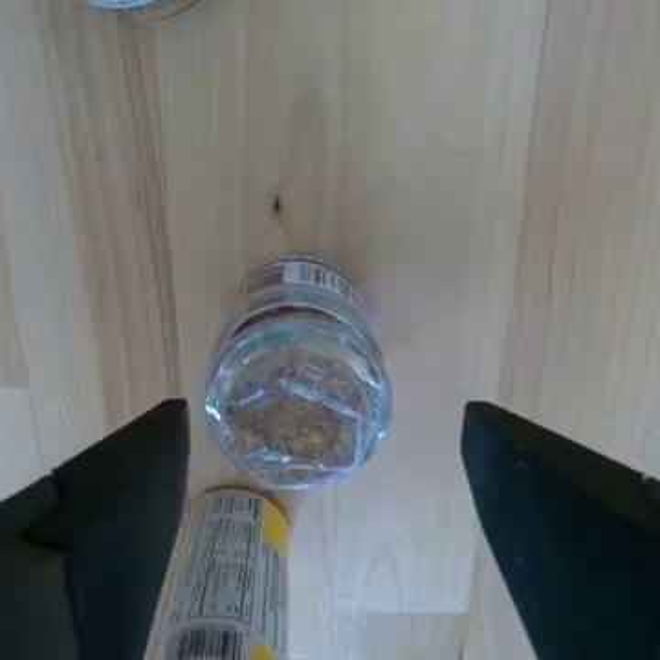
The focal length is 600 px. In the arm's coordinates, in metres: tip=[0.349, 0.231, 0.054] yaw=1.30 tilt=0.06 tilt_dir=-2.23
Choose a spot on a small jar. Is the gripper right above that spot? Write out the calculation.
Small jar: at (297, 387)
Spot straight below the gripper: (332, 410)
Error right in the image ≈ -0.006 m
Error up in the image ≈ 0.004 m
Image right, in the arm's axes = (cos(yaw), sin(yaw)) = (cos(1.30), sin(1.30)) = (0.267, 0.964)
Image up, in the arm's axes = (-sin(yaw), cos(yaw)) = (-0.964, 0.267)
Move = error right × image right + error up × image up = -0.006 × (0.267, 0.964) + 0.004 × (-0.964, 0.267) = (-0.005, -0.005) m
Goal = tip + move = (0.349, 0.231) + (-0.005, -0.005) = (0.344, 0.226) m
Distance to move = √((-0.005)² + (-0.005)²) = 0.007 m
Lined up (within 0.02 m)? 0.007 < 0.02, so yes
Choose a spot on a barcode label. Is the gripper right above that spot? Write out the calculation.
Barcode label: at (301, 274)
Spot straight below the gripper: (332, 410)
Error right in the image ≈ -0.006 m
Error up in the image ≈ 0.016 m
Image right, in the arm's axes = (cos(yaw), sin(yaw)) = (cos(1.30), sin(1.30)) = (0.267, 0.964)
Image up, in the arm's axes = (-sin(yaw), cos(yaw)) = (-0.964, 0.267)
Move = error right × image right + error up × image up = -0.006 × (0.267, 0.964) + 0.016 × (-0.964, 0.267) = (-0.017, -0.002) m
Goal = tip + move = (0.349, 0.231) + (-0.017, -0.002) = (0.332, 0.229) m
Distance to move = √((-0.017)² + (-0.002)²) = 0.017 m
Lined up (within 0.02 m)? 0.017 < 0.02, so yes
